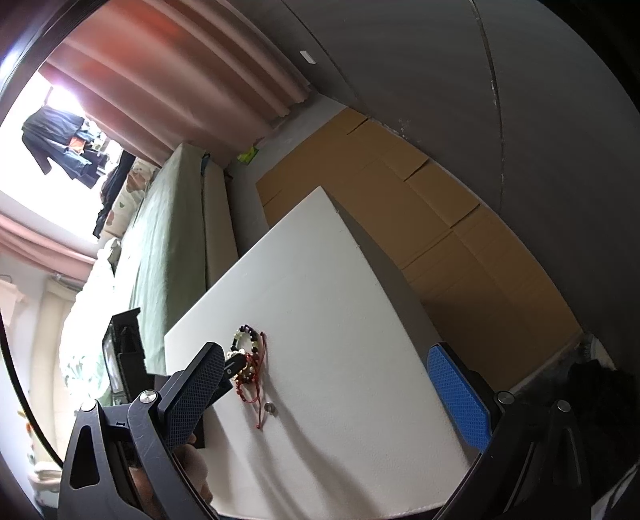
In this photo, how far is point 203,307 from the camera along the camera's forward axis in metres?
0.371

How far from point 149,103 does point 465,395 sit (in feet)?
5.567

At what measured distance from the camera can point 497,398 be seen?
0.062 metres

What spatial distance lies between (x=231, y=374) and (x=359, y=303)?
146 mm

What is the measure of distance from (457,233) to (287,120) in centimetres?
132.7

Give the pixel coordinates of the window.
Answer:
(41, 193)

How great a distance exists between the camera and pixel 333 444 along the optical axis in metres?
0.185

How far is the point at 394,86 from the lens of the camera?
1.731ft

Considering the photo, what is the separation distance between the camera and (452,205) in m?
0.630

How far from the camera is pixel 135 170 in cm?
122.0

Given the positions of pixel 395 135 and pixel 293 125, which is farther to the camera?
pixel 293 125

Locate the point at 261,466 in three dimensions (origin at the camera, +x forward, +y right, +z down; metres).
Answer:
(0.215, -0.072, 0.221)

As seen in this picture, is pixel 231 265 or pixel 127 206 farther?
pixel 127 206

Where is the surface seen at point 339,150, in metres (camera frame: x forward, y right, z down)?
(0.989, 0.071, -0.549)

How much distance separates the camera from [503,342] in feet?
1.479

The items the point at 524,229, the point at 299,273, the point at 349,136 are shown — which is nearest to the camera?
the point at 299,273

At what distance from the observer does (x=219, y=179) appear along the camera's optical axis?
4.192ft

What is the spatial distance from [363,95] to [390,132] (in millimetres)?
192
